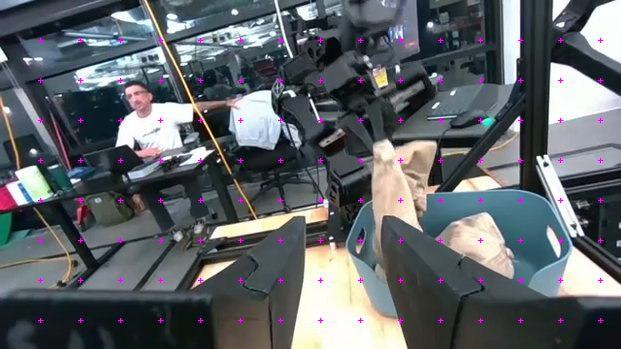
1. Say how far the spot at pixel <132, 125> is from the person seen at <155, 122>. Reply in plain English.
The segment joining the spot at pixel <132, 125> and the person seen at <155, 122> has a length of 0.6 feet.
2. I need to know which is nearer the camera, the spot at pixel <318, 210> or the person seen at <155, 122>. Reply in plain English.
Measured from the camera, the closer of the spot at pixel <318, 210> and the person seen at <155, 122> is the spot at pixel <318, 210>.
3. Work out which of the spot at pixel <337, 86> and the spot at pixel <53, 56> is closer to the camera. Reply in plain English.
Of the spot at pixel <337, 86> and the spot at pixel <53, 56>, the shallower in depth is the spot at pixel <337, 86>.
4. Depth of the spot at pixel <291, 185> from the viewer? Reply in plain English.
Looking through the camera, the spot at pixel <291, 185> is about 10.7 feet away.
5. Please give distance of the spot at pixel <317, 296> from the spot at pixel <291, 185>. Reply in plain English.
The distance of the spot at pixel <317, 296> from the spot at pixel <291, 185> is about 9.0 feet.
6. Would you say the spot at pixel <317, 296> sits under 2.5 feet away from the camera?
Yes.
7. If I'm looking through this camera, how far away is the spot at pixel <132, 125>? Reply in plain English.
Relative to the camera, the spot at pixel <132, 125> sits at a depth of 8.2 feet.
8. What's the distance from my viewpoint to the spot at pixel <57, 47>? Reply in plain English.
The camera sees the spot at pixel <57, 47> at a depth of 11.2 feet.
